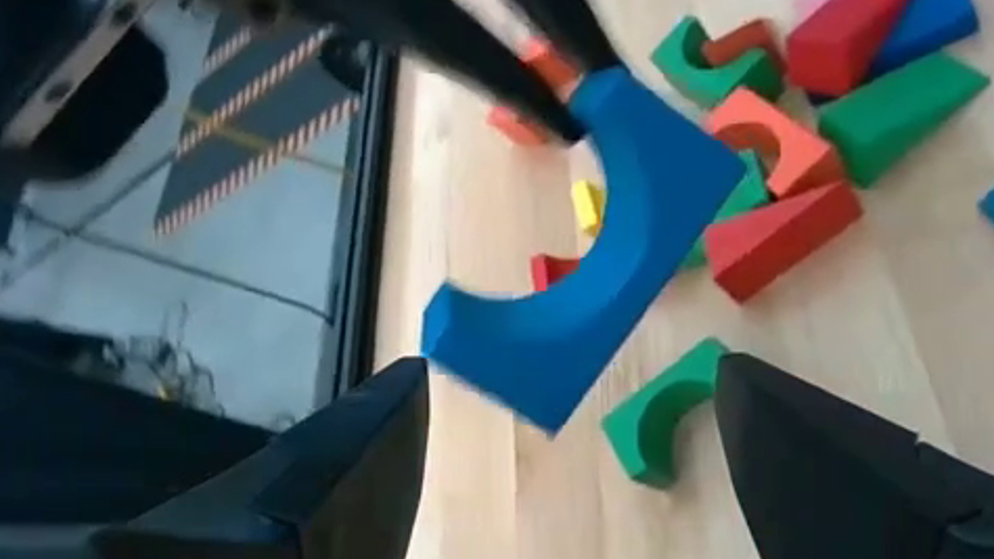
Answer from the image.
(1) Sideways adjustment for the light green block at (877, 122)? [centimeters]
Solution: 13.6 cm to the right
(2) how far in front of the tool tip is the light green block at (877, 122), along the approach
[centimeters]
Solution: 18.4 cm
